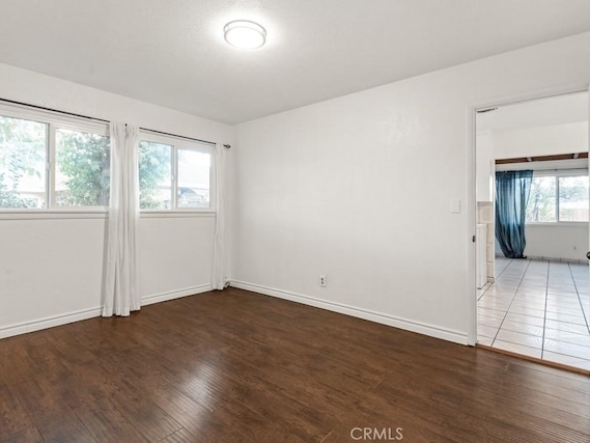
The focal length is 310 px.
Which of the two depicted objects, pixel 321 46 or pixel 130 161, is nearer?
pixel 321 46

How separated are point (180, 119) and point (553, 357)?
15.7 feet

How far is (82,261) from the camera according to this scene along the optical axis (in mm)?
3445

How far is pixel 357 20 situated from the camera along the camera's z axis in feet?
7.27

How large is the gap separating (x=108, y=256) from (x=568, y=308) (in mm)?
5520

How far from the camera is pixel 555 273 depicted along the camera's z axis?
6.13 m

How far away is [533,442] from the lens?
162 centimetres

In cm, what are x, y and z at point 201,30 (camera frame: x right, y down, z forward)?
(-70, -143, 234)

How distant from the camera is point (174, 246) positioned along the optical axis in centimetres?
429

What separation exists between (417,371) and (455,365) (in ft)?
1.15

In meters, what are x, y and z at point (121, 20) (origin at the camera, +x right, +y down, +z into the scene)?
(-1.23, -1.43, 2.23)

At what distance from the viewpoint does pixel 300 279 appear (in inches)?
164

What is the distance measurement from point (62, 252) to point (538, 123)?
691 cm

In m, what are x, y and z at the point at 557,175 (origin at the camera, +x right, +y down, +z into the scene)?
(6.58, -1.15, 7.87)

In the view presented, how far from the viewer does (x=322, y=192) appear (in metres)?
3.90

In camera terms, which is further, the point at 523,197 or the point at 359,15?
the point at 523,197

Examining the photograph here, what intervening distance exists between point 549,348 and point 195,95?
437 centimetres

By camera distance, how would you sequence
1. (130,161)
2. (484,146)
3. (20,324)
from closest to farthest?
(20,324) < (130,161) < (484,146)

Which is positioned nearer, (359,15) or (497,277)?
(359,15)

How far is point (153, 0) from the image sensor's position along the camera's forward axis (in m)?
2.02

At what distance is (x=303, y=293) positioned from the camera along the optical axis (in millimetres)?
4118

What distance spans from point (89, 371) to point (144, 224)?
2000 millimetres

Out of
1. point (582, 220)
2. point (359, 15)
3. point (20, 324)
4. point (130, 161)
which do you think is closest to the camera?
point (359, 15)
